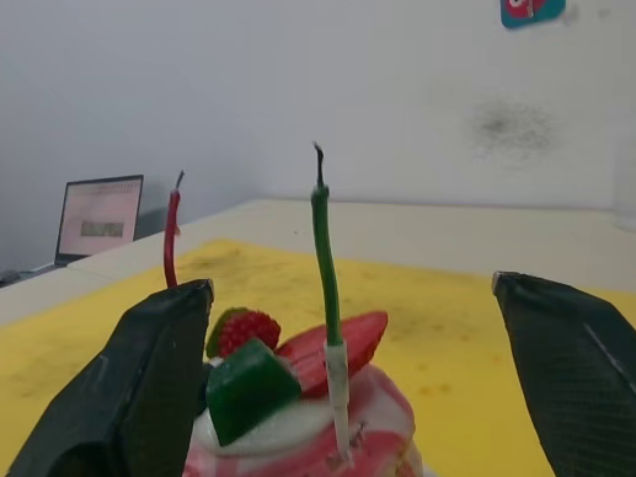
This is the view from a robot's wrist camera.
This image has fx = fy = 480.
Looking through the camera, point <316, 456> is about 103 mm away.
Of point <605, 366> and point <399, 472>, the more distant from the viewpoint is point <399, 472>.
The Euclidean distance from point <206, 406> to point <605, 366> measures 86 mm.
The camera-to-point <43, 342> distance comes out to 393 mm.
